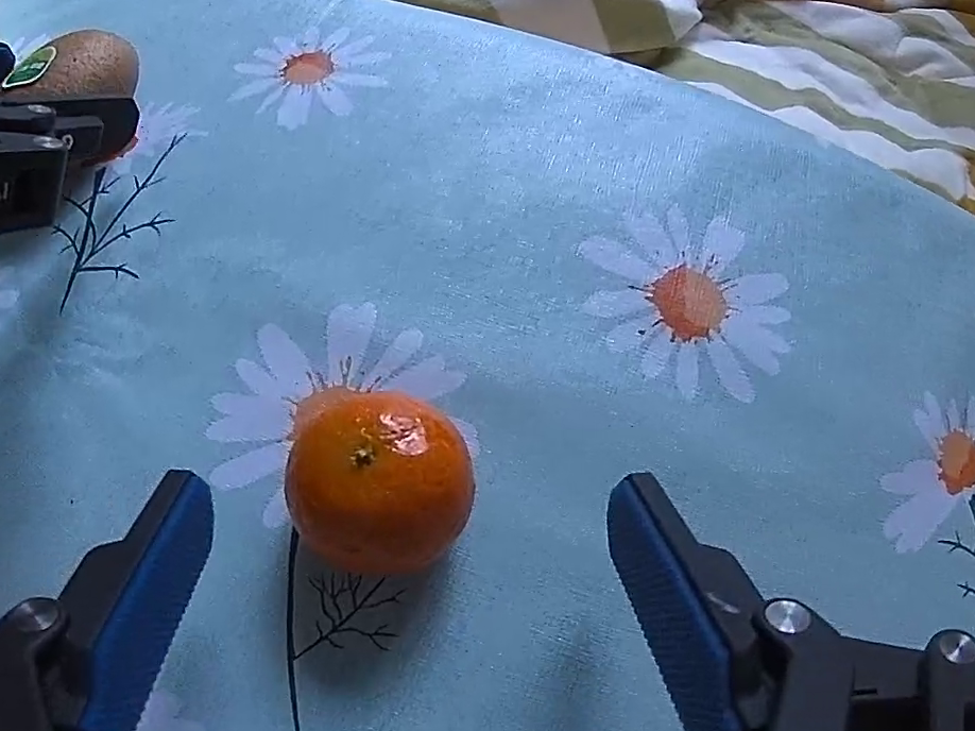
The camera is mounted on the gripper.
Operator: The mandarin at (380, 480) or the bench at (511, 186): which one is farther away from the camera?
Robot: The bench
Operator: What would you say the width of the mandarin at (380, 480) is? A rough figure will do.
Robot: Roughly 0.04m
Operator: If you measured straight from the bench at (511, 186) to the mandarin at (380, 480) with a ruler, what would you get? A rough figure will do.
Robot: Roughly 0.10m
